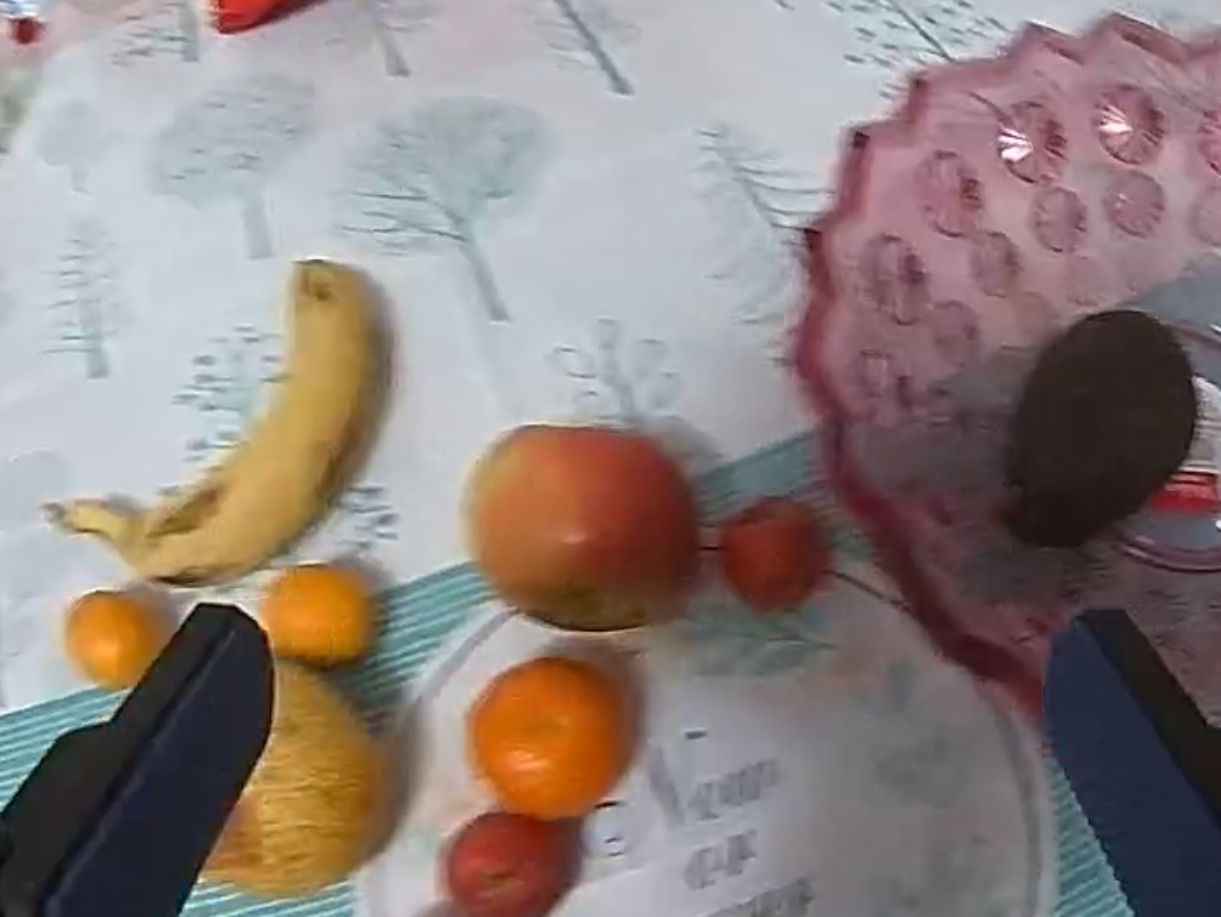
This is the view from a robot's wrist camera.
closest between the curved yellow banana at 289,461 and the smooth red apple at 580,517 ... smooth red apple
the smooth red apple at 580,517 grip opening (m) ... 0.064
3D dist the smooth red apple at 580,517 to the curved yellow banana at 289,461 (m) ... 0.112
